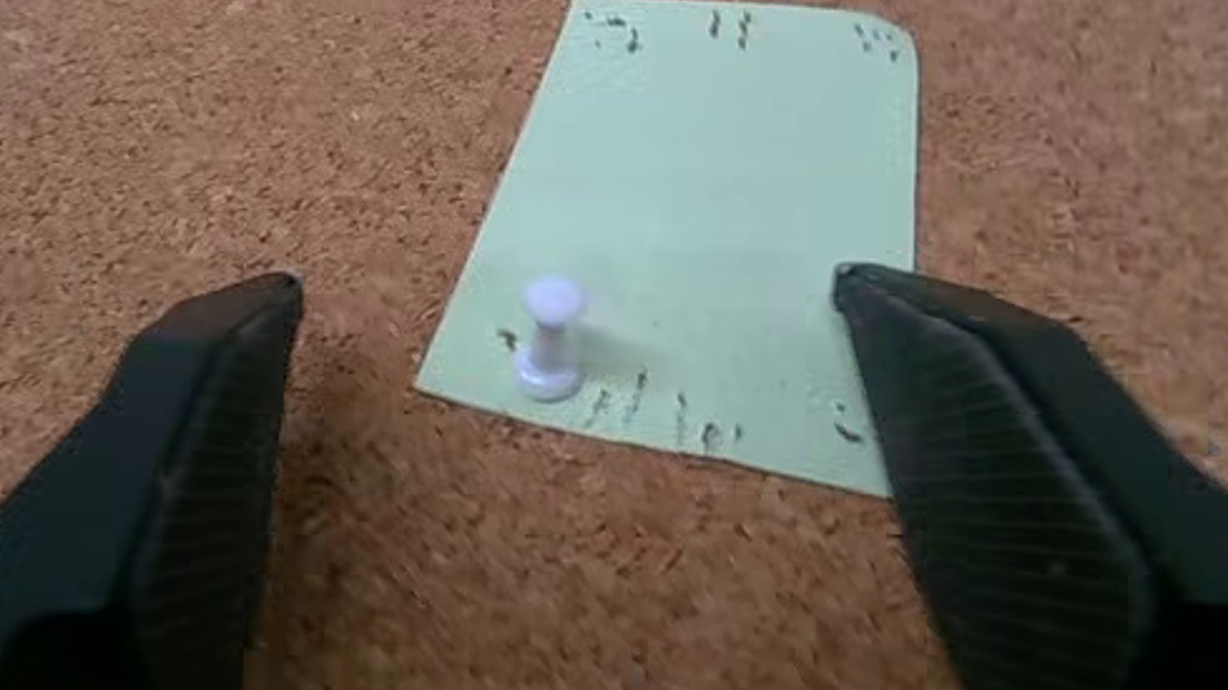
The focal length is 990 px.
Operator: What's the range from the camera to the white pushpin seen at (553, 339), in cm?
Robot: 10.1
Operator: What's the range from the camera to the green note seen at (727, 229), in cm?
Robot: 11.8
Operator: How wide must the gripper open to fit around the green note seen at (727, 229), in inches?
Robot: 2.0
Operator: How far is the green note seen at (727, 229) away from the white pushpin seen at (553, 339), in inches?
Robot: 1.2
